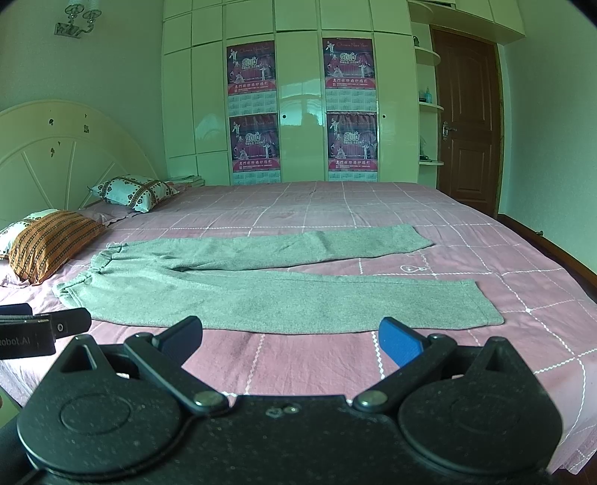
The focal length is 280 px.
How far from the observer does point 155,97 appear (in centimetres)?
183.7

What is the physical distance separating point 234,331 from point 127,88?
198.0 cm

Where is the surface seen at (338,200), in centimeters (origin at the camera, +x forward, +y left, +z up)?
(106.7, -17.8, 21.7)

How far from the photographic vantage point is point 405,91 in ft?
5.790

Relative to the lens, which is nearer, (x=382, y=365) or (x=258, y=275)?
(x=382, y=365)

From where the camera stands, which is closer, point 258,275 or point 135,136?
point 258,275

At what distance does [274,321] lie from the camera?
1.337ft

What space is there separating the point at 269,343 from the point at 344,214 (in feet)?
2.013

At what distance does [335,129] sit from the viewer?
1.959 m

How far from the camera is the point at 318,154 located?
2054mm

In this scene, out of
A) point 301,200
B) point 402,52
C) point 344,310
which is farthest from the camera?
point 402,52

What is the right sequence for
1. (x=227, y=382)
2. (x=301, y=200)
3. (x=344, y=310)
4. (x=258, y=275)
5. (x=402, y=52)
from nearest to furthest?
(x=227, y=382), (x=344, y=310), (x=258, y=275), (x=301, y=200), (x=402, y=52)

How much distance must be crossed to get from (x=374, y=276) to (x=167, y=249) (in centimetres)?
53.2

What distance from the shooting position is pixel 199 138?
2.081 meters

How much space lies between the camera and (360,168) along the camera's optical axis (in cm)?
206.6

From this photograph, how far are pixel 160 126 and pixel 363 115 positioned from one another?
1.655m

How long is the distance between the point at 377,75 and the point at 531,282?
76.76 inches

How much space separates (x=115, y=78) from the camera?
1292 millimetres

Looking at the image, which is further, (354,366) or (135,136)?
(135,136)

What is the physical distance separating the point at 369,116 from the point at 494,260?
1.742 meters

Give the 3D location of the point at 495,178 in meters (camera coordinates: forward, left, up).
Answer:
(2.390, -2.220, 0.853)

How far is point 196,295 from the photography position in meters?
0.480

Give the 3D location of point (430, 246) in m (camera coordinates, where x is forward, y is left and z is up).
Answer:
(0.632, -0.338, 0.026)
